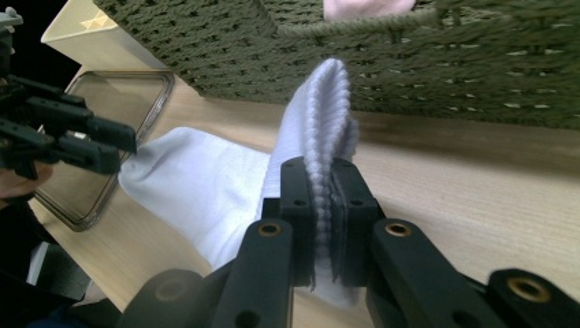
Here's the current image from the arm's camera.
Prompt: Please report the distance between the lens and the surface at (494, 152).
a: 15.0 centimeters
b: 7.1 centimeters
Response: a

Prompt: What's the camera's distance to the surface at (445, 62)?
a: 3.4 centimeters
b: 13.3 centimeters
c: 6.7 centimeters
Response: b

Prompt: Give me the depth of the surface at (558, 26).
a: 5.5 centimeters
b: 9.9 centimeters
c: 3.1 centimeters
Response: b

Prompt: Can you estimate how far the surface at (484, 51) is from the surface at (445, 62)?
a: 1.6 centimeters
b: 3.4 centimeters
Response: a

Prompt: How far away does the surface at (318, 145) sit from the point where this was shot?
a: 5.2 centimeters
b: 11.2 centimeters
c: 2.4 centimeters
d: 1.1 centimeters
Response: b

Prompt: Am I right that the surface at (484, 51) is closer to the camera than the surface at (193, 70), or not?
a: No
b: Yes
Response: b

